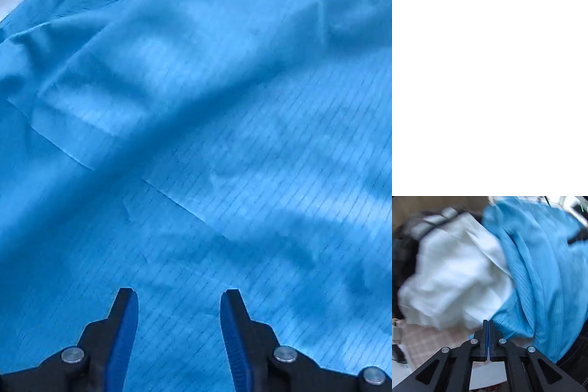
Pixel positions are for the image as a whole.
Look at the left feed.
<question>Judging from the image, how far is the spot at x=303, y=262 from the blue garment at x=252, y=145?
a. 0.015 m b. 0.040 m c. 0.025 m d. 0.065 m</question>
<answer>d</answer>
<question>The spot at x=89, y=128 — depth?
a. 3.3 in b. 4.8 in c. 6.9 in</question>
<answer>c</answer>
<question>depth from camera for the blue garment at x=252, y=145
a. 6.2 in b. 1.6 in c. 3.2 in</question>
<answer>a</answer>
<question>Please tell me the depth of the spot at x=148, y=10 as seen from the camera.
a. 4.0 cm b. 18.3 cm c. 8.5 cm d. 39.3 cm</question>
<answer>b</answer>
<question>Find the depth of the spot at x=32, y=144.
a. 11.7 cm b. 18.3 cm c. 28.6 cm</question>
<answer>b</answer>
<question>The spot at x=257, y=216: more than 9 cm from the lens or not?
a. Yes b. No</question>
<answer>a</answer>
